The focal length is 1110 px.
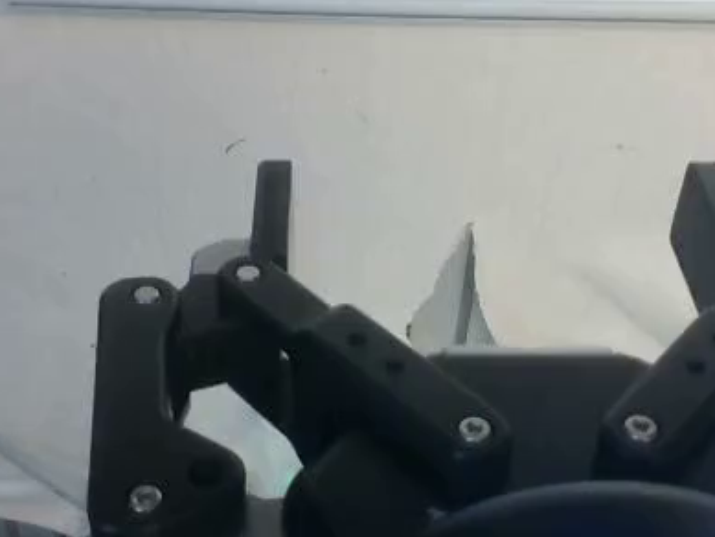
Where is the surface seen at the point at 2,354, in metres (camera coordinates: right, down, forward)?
(-0.254, 0.061, 0.800)

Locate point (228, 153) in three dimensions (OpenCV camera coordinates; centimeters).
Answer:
(-7.6, -6.8, 66.7)

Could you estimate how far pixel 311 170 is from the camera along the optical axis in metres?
0.672

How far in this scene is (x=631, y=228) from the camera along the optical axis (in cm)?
69.2

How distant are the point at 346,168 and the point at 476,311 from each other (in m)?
0.145

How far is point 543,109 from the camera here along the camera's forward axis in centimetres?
63.4

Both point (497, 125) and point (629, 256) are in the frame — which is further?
point (629, 256)

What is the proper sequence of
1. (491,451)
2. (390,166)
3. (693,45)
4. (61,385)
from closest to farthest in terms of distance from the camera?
(491,451) < (693,45) < (390,166) < (61,385)

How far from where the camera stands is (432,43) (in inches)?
23.93

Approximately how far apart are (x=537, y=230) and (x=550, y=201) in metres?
0.024

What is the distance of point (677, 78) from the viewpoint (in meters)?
0.617

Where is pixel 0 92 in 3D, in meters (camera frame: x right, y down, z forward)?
(-0.202, -0.099, 0.643)

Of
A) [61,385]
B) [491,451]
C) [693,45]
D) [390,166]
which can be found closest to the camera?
[491,451]

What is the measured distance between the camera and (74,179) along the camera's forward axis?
27.01 inches

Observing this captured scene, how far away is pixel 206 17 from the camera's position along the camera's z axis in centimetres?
60.0

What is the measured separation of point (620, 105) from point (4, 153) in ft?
1.180

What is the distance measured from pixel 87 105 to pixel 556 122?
26.7cm

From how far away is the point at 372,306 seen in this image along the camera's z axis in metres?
0.748

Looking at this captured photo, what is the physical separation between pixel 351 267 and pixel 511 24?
0.657ft

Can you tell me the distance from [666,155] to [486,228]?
0.115 metres

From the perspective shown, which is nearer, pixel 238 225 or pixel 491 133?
pixel 491 133

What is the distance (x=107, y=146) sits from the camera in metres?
0.667

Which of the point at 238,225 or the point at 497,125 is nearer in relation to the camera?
the point at 497,125
